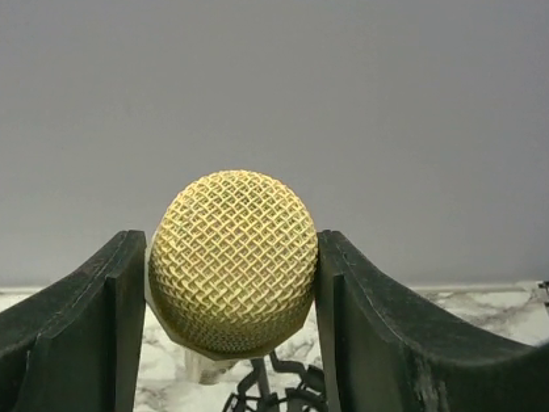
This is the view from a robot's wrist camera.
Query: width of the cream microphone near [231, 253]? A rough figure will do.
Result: 2 inches
